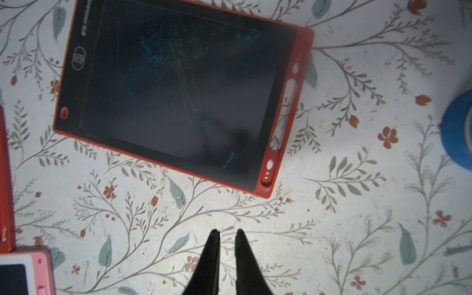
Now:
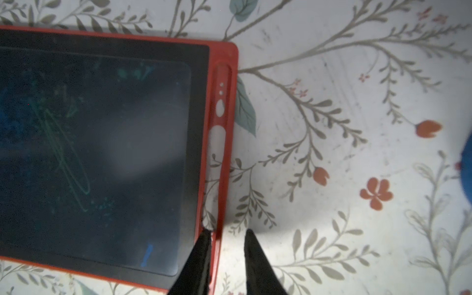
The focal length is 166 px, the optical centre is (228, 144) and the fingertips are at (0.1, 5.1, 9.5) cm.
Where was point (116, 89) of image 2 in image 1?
[231, 46]
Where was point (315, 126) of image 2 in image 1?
[354, 88]
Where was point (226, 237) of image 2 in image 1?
[285, 156]
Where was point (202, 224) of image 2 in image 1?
[270, 145]
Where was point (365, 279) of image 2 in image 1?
[375, 196]
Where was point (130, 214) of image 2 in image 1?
[222, 130]
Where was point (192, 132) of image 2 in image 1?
[276, 80]
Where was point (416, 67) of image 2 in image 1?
[419, 62]
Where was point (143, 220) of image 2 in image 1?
[230, 136]
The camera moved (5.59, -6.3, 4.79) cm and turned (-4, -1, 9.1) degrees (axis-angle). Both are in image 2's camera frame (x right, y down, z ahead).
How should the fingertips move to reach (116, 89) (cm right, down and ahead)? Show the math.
Match in image 1: (231, 46)
Lens distortion: small
Without the rotation = (231, 46) rotated by (4, 1, -9.1) degrees = (217, 30)
Disparity in x = 217 − 116 = 101 px
Pixels from centre = 217 − 228 = -11 px
Depth = (focal length × move right − pixels from centre × move ahead) / disparity = (166 × 5.59 − (-11) × 4.79) / 101 = (927.94 − (-52.69)) / 101 = 980.63 / 101 = 9.7 cm
Right of the camera ≈ -6.6 cm
Down from the camera ≈ -3.0 cm
Offset = (right, down, depth) − fingertips = (-6.6, -3.0, 9.7) − (0.1, 5.1, 9.5) = (-6.7, -8.1, 0.2) cm
Is that point where the fingertips would close? no
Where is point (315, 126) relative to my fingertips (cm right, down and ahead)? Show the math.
Match in image 1: (354, 88)
Lens distortion: small
Without the rotation = (354, 88) rotated by (4, 1, -9.1) degrees = (351, 53)
Disparity in y = 53 − 126 = -73 px
Pixels from centre = 53 − 144 = -91 px
Depth = (focal length × move down − pixels from centre × move ahead) / disparity = (166 × (-6.3) − (-91) × 4.79) / (-73) = (-1045.8 − (-435.89)) / (-73) = -609.91 / (-73) = 8.4 cm
Right of the camera = (x − centre x) × depth / focal length = (315 − 228) × 8.4 / 166 = 4.4 cm
Down from the camera = (y − centre y) × depth / focal length = (126 − 144) × 8.4 / 166 = -0.9 cm
Offset = (right, down, depth) − fingertips = (4.4, -0.9, 8.4) − (0.1, 5.1, 9.5) = (4.3, -6.0, -1.1) cm
Is that point where the fingertips would close? no
